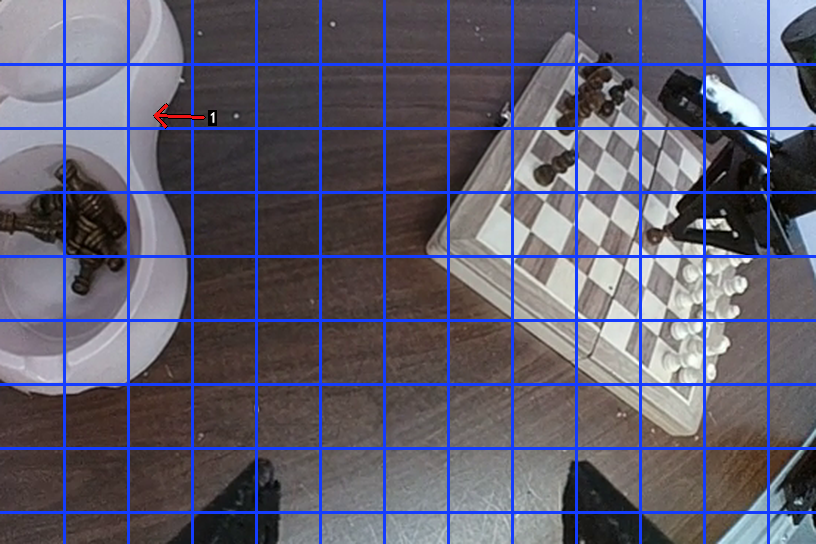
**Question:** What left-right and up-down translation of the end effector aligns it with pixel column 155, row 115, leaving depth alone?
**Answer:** I'd say 18.1 cm to the left and 3.6 cm up.

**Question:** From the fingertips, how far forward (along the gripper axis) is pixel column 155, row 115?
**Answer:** Still 23.8 cm.

